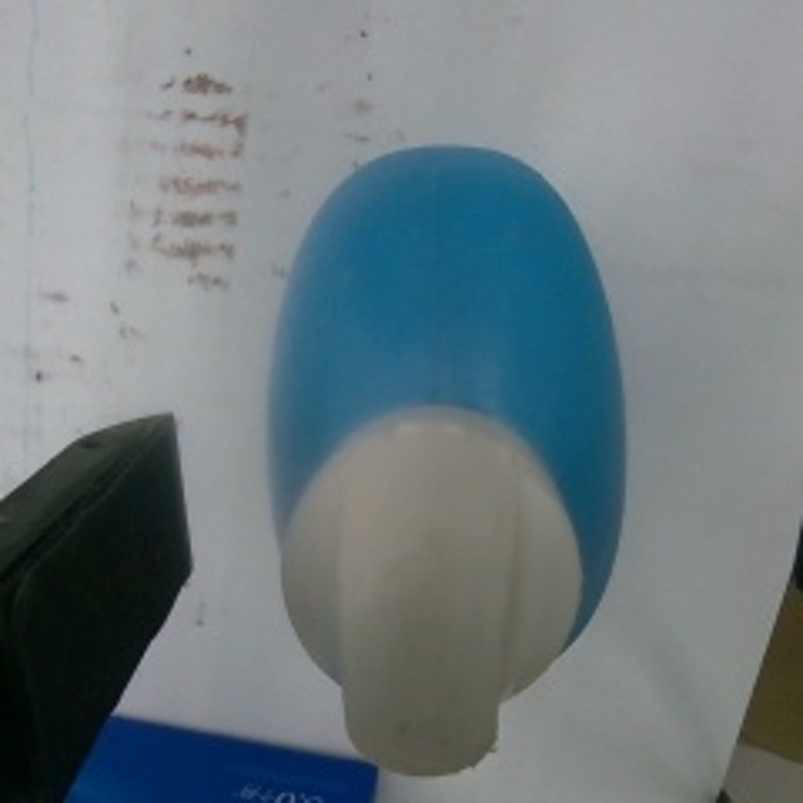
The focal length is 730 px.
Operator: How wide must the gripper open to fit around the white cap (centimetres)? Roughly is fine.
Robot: I'd say 3 cm.
